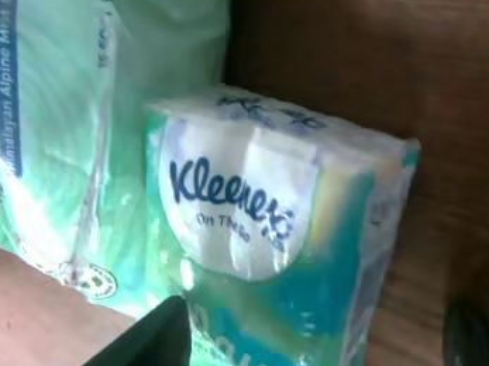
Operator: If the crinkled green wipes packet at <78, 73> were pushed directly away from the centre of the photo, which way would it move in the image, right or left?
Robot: Left.
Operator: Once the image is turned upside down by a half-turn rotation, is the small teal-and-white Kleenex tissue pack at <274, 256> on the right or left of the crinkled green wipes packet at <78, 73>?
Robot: Left.
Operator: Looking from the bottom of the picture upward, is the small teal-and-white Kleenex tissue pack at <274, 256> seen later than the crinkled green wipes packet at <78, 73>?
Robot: No.
